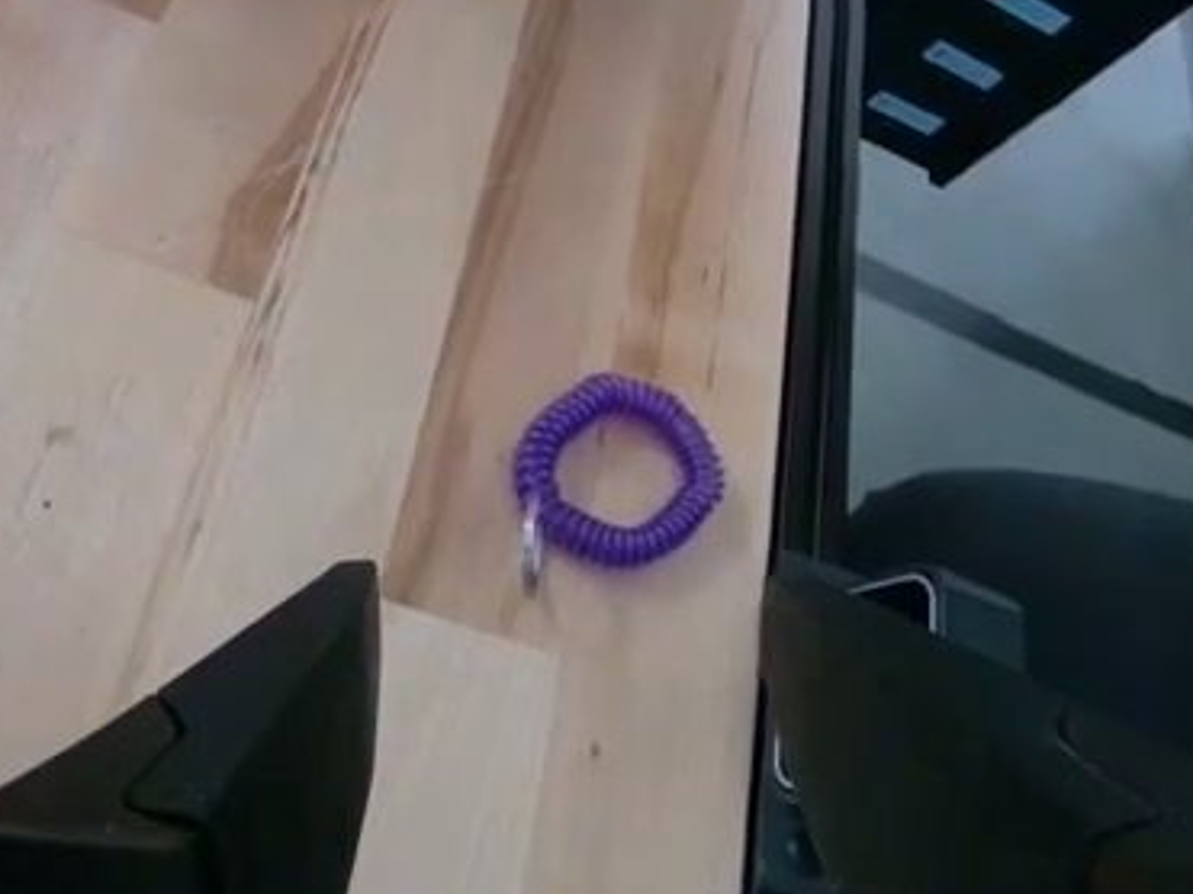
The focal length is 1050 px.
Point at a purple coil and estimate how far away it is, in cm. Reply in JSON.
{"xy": [612, 397], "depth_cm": 25.3}
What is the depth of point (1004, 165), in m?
1.760
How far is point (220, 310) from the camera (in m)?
0.230
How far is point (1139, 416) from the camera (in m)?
1.655
